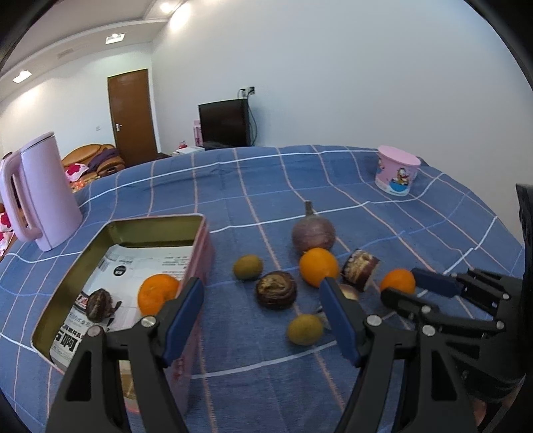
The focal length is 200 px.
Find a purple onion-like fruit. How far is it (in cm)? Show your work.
Location: (313, 233)
Endpoints: (291, 231), (332, 223)
Apparent size = sqrt((332 - 291)^2 + (231 - 223)^2) = 42 px
Real size ≈ 4.5 cm
Depth = focal length * real size / apparent size = 200 * 4.5 / 42 = 21.4 cm
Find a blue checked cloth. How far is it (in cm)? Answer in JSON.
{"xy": [266, 186], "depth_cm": 37.9}
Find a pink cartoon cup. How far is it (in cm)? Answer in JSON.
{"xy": [396, 175], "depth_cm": 33.6}
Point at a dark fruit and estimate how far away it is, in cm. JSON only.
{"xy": [100, 304], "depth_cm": 13.2}
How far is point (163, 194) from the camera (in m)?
0.352
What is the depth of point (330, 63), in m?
0.874
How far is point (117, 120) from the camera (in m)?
2.793
